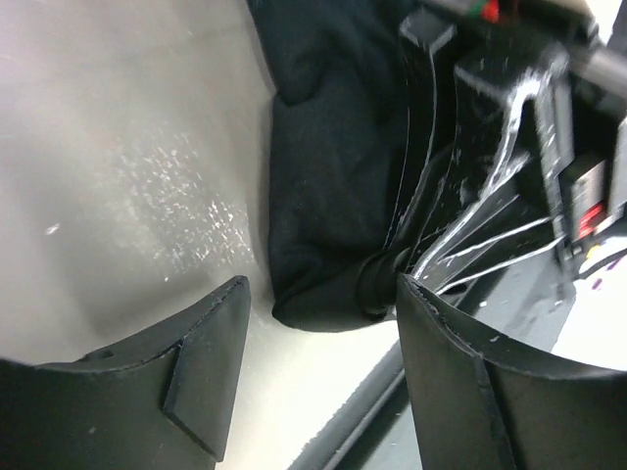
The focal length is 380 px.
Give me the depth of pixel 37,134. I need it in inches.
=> 4.7 in
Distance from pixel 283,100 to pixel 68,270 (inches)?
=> 4.3 in
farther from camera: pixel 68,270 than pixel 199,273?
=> No
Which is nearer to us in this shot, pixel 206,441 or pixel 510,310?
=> Pixel 206,441
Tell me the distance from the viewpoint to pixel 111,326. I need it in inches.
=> 5.2 in
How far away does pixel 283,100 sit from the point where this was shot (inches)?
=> 6.7 in
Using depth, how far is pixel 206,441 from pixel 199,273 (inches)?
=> 2.8 in
